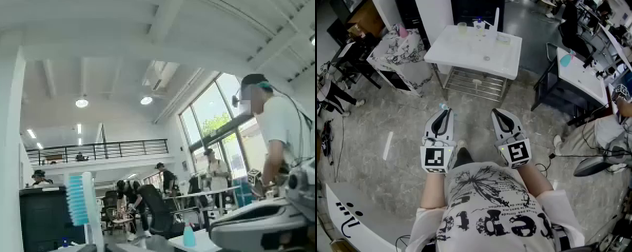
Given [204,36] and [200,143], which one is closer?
[204,36]

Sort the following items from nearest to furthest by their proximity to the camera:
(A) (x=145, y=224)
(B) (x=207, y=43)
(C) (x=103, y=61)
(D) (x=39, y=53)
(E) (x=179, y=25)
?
(D) (x=39, y=53) → (E) (x=179, y=25) → (B) (x=207, y=43) → (A) (x=145, y=224) → (C) (x=103, y=61)

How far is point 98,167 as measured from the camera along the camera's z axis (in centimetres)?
569.7

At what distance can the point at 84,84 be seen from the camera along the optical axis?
238.25 inches

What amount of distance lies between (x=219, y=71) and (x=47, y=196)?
265.6cm

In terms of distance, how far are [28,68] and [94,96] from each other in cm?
305.7

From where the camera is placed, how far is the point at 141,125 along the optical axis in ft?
24.663

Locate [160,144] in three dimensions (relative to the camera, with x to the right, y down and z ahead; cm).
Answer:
(16.1, 86.8, 759.5)

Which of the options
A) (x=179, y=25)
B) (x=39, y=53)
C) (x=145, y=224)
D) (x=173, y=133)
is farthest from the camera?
(x=173, y=133)

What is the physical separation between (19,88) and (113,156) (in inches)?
216.52

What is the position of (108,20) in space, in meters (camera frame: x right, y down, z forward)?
(-0.442, -1.186, 1.627)

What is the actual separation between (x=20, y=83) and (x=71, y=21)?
843mm

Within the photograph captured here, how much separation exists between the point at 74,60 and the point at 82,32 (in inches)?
180.38

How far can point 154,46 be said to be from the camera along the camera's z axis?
179.2 cm

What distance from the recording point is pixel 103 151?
244.44 inches

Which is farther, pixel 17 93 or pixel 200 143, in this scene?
pixel 200 143

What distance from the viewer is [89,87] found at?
6.236 m

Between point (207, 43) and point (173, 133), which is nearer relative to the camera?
point (207, 43)

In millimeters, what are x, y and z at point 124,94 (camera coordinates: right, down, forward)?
(-1382, -1428, 7100)

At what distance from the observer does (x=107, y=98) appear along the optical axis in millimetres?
7179

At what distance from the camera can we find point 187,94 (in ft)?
22.410

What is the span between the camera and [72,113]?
6240 millimetres

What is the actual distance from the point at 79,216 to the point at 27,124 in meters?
7.330
